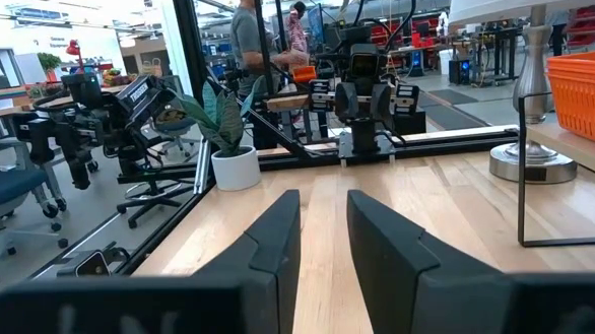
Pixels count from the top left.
Input: For a student exercise: find the displacement, in the gripper frame, from the fingertips to the orange basket at (586, 74).
A) left 0.242 m, then up 0.019 m, then forward 0.196 m B) right 0.242 m, then up 0.019 m, then forward 0.196 m
Output: B
